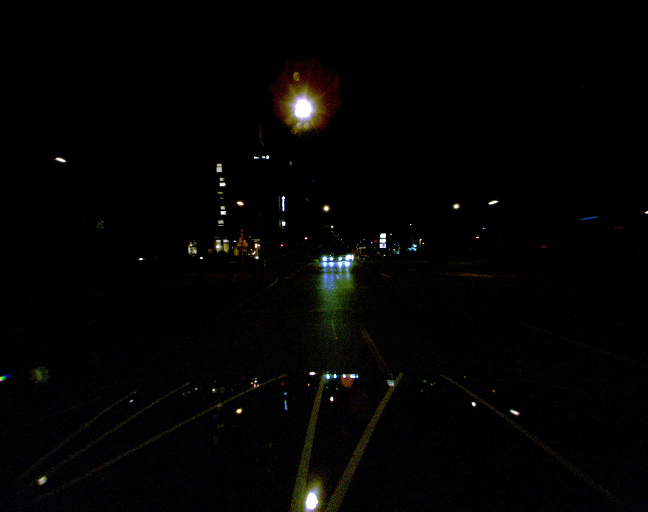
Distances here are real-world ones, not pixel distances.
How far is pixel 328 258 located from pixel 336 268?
2653 centimetres

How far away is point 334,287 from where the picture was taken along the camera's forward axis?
11.5m

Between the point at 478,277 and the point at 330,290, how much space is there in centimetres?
872

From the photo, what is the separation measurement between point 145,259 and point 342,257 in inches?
1338

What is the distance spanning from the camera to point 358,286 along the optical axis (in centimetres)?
1150

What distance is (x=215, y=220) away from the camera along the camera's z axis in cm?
4586

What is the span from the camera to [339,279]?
14.7m

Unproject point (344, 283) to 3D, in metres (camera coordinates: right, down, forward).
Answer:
(1.12, 1.39, 12.96)

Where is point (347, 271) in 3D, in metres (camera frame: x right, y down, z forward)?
(1.96, 1.18, 20.36)

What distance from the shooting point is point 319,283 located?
13465mm

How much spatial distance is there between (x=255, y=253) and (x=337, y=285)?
109 ft

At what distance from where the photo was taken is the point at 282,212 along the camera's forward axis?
46.9 metres

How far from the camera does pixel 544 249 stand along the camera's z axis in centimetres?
3774

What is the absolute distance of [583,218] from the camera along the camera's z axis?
6.44 meters

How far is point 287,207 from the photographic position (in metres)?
52.1

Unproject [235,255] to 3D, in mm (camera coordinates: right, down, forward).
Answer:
(-16419, -487, 41795)

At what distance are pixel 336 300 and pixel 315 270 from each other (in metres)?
13.9
